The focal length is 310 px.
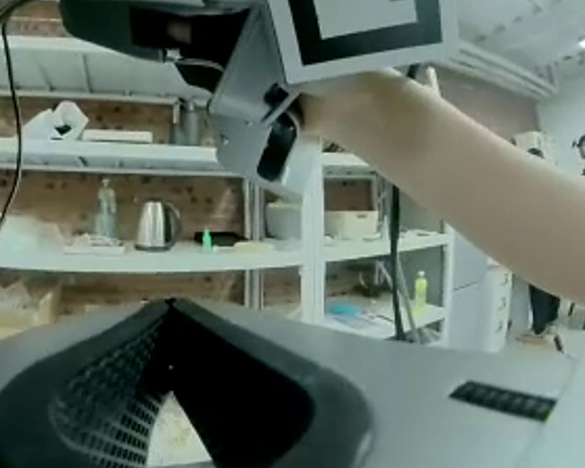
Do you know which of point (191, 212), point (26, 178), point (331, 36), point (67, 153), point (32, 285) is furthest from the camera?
point (191, 212)

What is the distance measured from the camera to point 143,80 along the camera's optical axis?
131.2 cm

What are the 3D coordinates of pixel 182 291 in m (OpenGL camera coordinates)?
(-0.617, -0.358, -1.817)

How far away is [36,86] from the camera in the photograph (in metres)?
1.164

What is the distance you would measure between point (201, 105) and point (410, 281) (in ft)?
5.823

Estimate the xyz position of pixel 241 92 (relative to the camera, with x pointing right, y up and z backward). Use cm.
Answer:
(-1.8, 5.5, -11.7)

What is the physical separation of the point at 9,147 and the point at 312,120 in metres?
1.140

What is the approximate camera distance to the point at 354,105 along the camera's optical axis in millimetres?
163

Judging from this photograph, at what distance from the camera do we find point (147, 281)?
5.559ft

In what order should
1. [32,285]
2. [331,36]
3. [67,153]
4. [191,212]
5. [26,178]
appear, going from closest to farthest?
[331,36], [67,153], [32,285], [26,178], [191,212]

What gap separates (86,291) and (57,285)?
0.430 metres

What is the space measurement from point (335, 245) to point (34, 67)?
5.479 feet

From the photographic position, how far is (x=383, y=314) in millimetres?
1898

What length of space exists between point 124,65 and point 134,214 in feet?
2.787

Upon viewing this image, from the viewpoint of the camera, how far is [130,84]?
52.98 inches

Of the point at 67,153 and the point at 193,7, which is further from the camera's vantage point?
the point at 67,153

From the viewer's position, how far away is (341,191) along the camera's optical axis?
92.73 inches

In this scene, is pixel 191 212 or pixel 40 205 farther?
pixel 191 212

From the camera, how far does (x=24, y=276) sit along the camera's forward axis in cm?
113.5

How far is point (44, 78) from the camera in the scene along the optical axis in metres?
1.070

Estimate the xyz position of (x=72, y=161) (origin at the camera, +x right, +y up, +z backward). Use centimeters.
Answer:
(-105.5, 32.0, -125.1)

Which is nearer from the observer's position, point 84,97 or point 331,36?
point 331,36

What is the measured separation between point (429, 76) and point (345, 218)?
102.6 centimetres
